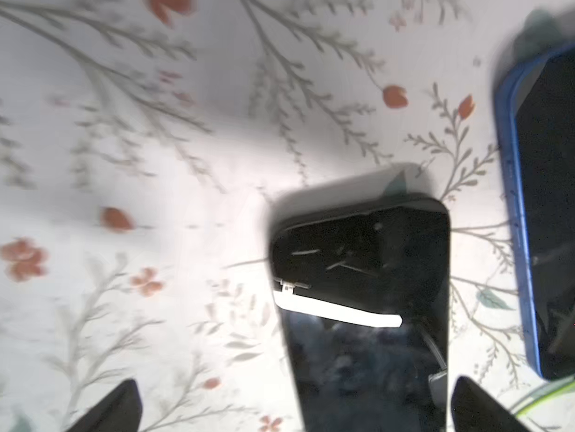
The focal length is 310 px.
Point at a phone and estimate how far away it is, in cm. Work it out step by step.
Location: (360, 261)
Opposite edges: (289, 357), (447, 326)
Size in the image = sqrt((447 - 289)^2 + (357 - 326)^2) = 161 px
True size: about 7.1 cm
Depth = focal length * true size / size in the image = 310 * 7.1 / 161 = 13.7 cm
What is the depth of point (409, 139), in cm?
11.8
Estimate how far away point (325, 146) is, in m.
0.117
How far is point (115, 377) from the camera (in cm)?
13.9
